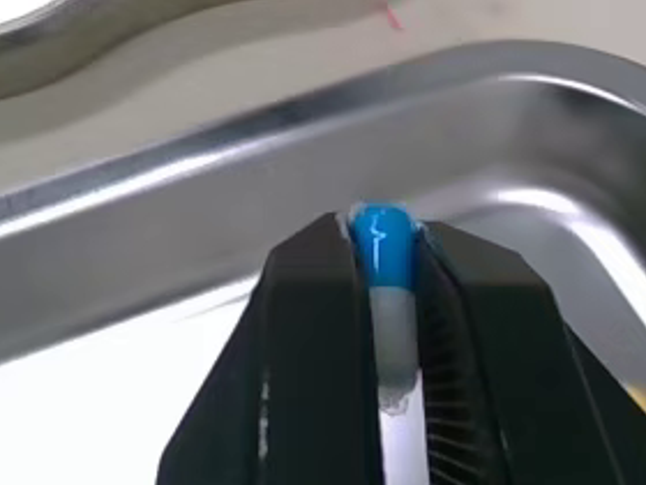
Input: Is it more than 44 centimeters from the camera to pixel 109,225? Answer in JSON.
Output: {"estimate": false}
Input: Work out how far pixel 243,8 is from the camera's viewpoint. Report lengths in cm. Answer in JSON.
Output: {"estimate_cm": 24.5}
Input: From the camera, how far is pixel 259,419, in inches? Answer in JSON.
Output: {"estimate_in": 2.6}
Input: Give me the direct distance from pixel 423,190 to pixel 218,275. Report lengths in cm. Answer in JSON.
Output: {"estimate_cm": 4.9}
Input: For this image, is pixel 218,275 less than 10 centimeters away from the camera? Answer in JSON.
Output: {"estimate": false}
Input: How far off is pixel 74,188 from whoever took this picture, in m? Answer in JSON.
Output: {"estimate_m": 0.178}
